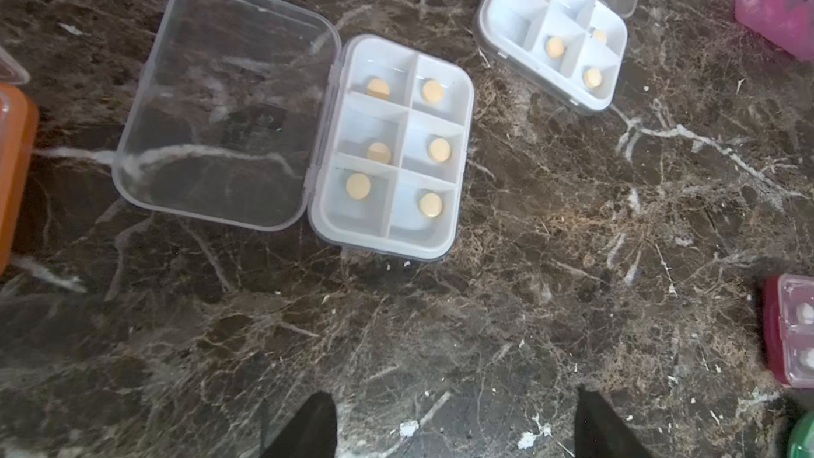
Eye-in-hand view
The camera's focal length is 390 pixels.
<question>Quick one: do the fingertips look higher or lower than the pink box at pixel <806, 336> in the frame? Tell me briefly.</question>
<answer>The fingertips are lower in the frame.</answer>
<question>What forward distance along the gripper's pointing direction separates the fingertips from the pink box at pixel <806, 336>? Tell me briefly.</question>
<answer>13.3 centimetres from the fingertips.</answer>
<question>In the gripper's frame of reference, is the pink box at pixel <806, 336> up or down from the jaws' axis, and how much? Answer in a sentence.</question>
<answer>The gripper should go 11.1 centimetres down.</answer>
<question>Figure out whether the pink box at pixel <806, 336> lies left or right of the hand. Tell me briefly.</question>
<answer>The pink box at pixel <806, 336>? right.</answer>
